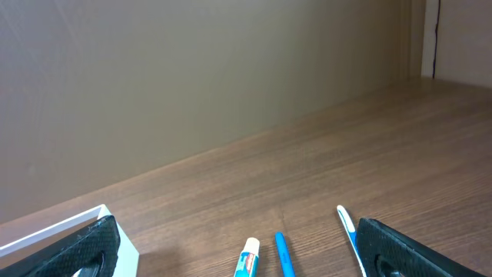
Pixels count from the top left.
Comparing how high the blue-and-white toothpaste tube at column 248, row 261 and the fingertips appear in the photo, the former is lower.
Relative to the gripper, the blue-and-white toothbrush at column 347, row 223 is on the right.
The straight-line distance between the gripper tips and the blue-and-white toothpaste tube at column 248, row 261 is 21.9 cm.
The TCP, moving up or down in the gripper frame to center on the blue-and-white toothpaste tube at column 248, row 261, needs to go 17.7 cm down.
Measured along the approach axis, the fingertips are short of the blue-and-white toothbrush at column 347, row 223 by 16.0 cm.
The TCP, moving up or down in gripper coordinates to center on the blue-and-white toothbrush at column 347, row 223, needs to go 14.8 cm down.
